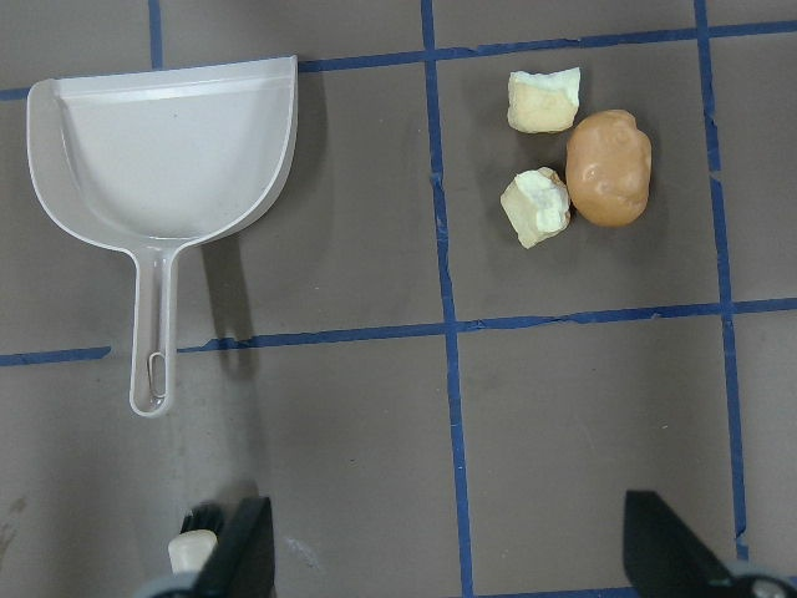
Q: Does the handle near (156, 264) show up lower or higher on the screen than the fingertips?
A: Higher.
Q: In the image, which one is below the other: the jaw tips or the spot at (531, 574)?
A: The spot at (531, 574).
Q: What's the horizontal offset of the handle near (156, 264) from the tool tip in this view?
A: Left 8.1 inches.
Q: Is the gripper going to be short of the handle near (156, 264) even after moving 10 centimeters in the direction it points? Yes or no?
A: Yes.
